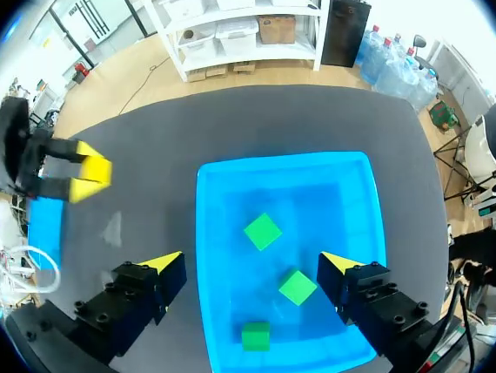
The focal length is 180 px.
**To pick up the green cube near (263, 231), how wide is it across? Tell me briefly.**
roughly 1.1 in

